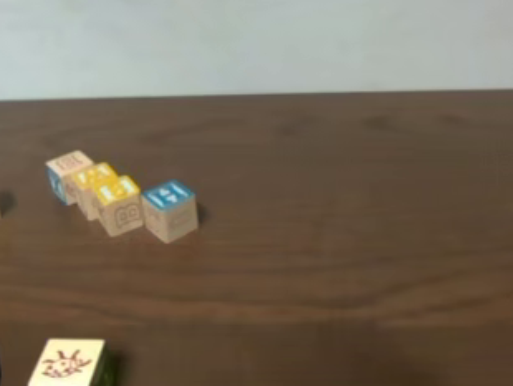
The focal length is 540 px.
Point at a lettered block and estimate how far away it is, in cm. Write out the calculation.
Location: (169, 202)
Edge pixels: (160, 186), (180, 235)
Size in pixels = sqrt((180 - 160)^2 + (235 - 186)^2) = 53 px
True size: about 3.9 cm
Distance = focal length * true size / size in pixels = 540 * 3.9 / 53 = 39.7 cm
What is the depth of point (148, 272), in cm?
36.6
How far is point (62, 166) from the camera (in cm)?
42.8
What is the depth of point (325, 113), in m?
0.568
